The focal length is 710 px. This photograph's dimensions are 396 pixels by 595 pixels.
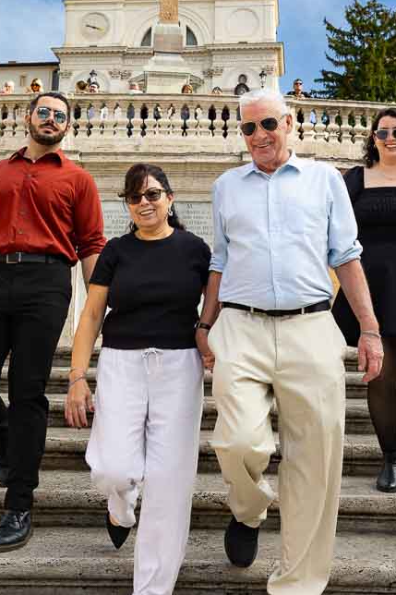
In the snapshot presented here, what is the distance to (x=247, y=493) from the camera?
273 cm

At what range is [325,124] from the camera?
1047cm

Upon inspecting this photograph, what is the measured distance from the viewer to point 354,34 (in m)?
30.3

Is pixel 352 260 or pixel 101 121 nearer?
pixel 352 260

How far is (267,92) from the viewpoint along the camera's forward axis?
2.81 metres

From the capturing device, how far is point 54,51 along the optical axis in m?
45.4

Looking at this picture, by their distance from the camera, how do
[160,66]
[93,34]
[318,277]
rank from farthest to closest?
[93,34] → [160,66] → [318,277]

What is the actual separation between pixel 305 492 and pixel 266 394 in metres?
0.35

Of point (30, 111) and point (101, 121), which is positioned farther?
point (101, 121)

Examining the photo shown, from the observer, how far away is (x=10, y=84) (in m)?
12.7

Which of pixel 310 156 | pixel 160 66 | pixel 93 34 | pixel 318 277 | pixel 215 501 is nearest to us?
pixel 318 277

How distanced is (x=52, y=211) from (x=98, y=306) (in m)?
0.70

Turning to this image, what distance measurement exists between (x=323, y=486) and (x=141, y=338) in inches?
33.9

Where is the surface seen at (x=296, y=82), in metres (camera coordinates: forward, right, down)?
(13.21, 1.90, -4.12)

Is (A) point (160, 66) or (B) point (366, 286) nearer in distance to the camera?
(B) point (366, 286)

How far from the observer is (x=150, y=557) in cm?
272

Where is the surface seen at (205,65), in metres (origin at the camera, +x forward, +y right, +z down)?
(44.38, 0.44, -14.94)

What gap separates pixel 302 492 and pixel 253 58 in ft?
145

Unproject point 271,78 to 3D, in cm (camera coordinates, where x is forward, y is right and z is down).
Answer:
(4213, 451, -1336)

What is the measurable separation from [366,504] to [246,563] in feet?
2.46

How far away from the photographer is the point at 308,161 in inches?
112

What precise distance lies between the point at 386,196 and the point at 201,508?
1746 mm

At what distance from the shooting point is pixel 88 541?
3.32 meters
